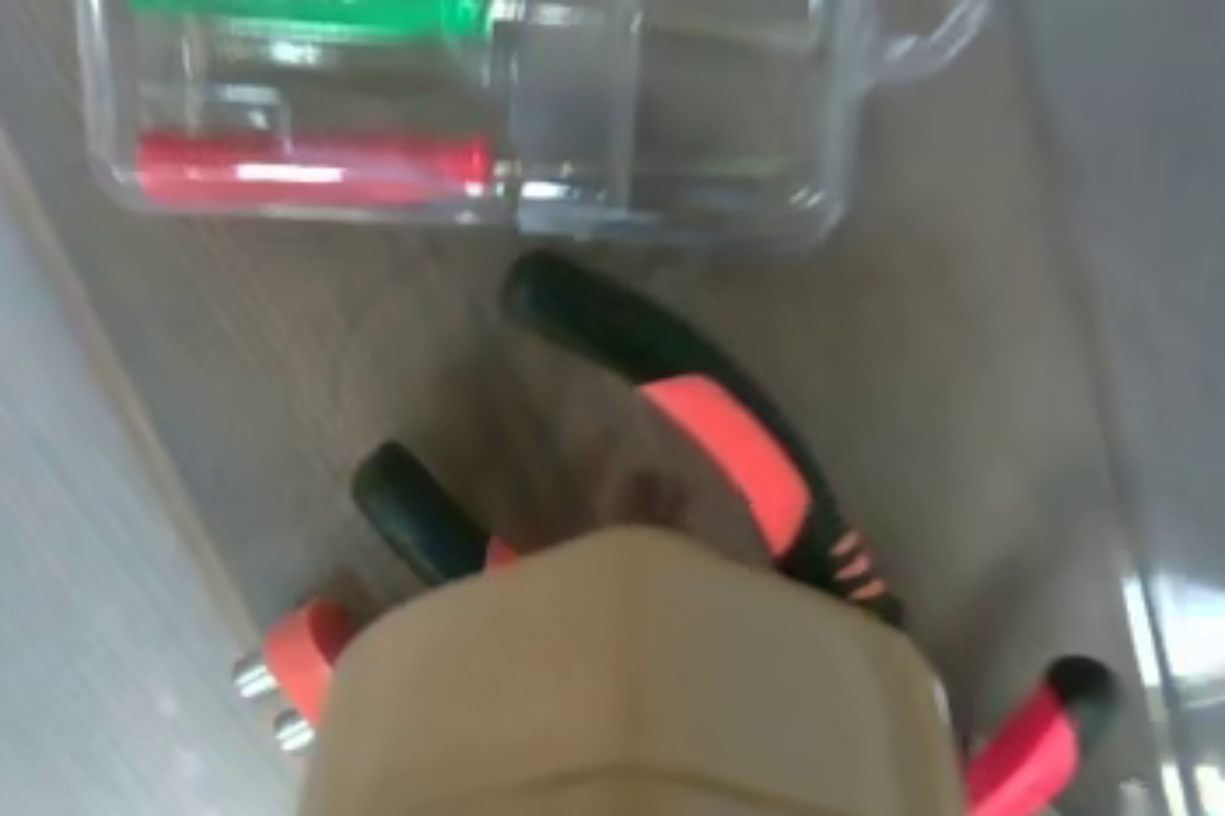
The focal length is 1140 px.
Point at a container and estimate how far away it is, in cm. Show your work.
Location: (593, 89)
Opposite edges: (85, 94), (862, 94)
Apparent span = 862 - 85 = 777 px
Actual span ~ 12.8 cm
Depth = focal length * actual span / apparent span = 1140 * 12.8 / 777 = 18.8 cm
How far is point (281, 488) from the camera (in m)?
0.21
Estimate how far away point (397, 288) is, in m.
0.20
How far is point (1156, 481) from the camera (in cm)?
21.0
